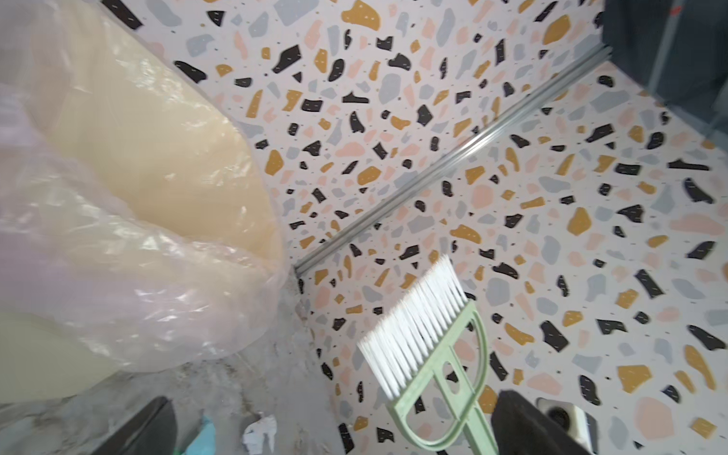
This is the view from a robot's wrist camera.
From the look of it, the spot at 657,399 is 23 inches from the camera.
From the look of it, the spot at 248,164 is 14 inches from the camera.
From the look of it, the spot at 201,164 is 13 inches from the camera.
From the look of it, the spot at 549,271 is 29 inches from the camera.
From the look of it, the spot at 570,225 is 29 inches from the camera.
From the look of it, the spot at 126,57 is 10 inches from the camera.
The camera sees the spot at 55,417 at a depth of 11 inches.
